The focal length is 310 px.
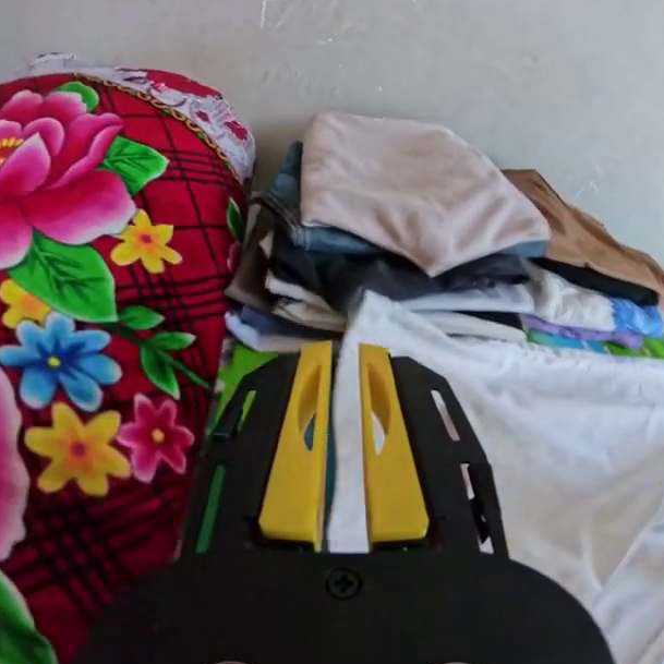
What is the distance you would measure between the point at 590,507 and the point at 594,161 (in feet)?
3.214

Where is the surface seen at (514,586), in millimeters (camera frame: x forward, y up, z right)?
(40, -49, 34)

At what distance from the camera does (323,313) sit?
434 millimetres

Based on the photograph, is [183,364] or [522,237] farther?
[522,237]

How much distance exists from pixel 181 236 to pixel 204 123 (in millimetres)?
277

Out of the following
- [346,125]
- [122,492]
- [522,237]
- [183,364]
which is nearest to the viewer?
[122,492]

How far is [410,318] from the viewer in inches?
16.46

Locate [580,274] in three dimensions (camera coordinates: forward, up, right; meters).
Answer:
(0.518, 0.129, 0.527)

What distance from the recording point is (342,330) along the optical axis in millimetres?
456

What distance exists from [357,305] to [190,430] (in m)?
0.249

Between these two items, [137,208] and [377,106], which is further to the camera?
[377,106]

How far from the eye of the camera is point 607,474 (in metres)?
0.345

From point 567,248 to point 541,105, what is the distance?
1.435 feet

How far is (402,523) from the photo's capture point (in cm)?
6.0

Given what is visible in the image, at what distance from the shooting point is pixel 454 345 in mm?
440

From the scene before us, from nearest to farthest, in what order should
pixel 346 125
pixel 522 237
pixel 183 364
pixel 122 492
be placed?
pixel 122 492
pixel 183 364
pixel 522 237
pixel 346 125

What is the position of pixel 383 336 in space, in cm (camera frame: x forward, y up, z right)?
(40.4, -0.5, 6.8)

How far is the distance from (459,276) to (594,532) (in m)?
0.419

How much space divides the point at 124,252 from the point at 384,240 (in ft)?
1.046

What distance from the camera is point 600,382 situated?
489mm

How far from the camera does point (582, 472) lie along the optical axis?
356mm

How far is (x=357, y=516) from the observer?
28.0cm

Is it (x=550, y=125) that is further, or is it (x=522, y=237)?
(x=550, y=125)
